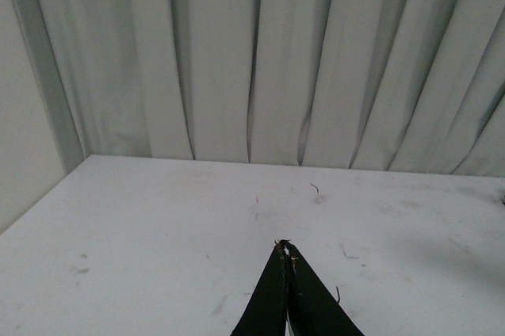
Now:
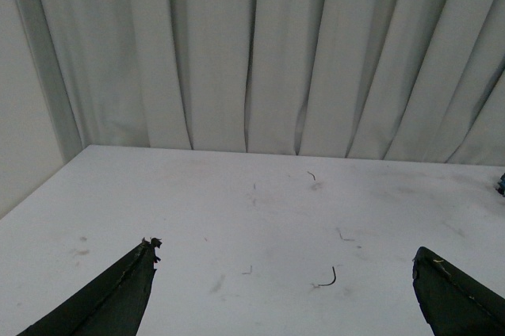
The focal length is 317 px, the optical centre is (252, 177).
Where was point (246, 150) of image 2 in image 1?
[249, 161]
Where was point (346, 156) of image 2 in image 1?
[350, 167]
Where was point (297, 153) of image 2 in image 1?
[300, 164]
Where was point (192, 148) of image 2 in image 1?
[194, 158]
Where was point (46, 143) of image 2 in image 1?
[47, 155]
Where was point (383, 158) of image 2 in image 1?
[387, 169]
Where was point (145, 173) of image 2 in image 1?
[147, 185]
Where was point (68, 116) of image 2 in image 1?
[69, 127]
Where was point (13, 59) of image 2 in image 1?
[13, 73]
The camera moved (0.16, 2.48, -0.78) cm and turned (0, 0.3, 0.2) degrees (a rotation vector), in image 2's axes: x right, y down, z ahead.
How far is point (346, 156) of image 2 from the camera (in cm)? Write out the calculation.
Match in image 1: (350, 167)
Lens distortion: small
Without the rotation = (350, 167) rotated by (0, -0.3, -0.2) degrees = (348, 167)
Disparity in y = 167 - 156 = 11 px
Pixels from centre = 167 - 177 = -10 px
Depth = (focal length * move down - pixels from centre * move ahead) / disparity = (317 * 2.48 - (-10) * (-0.78)) / 11 = (786.16 - 7.8) / 11 = 778.36 / 11 = 70.8 cm
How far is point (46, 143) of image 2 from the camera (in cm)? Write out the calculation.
Match in image 1: (47, 155)
Lens distortion: small
Without the rotation = (47, 155) rotated by (0, -0.3, -0.2) degrees = (45, 156)
Disparity in y = 156 - 143 = 13 px
Pixels from centre = 156 - 177 = -21 px
Depth = (focal length * move down - pixels from centre * move ahead) / disparity = (317 * 2.48 - (-21) * (-0.78)) / 13 = (786.16 - 16.38) / 13 = 769.78 / 13 = 59.2 cm
